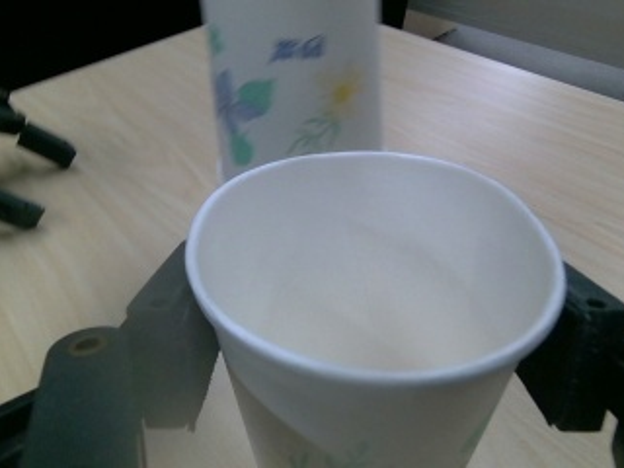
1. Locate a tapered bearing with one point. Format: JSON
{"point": null}
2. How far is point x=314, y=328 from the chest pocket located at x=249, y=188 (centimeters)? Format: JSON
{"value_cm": null}
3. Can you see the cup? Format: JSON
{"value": true}
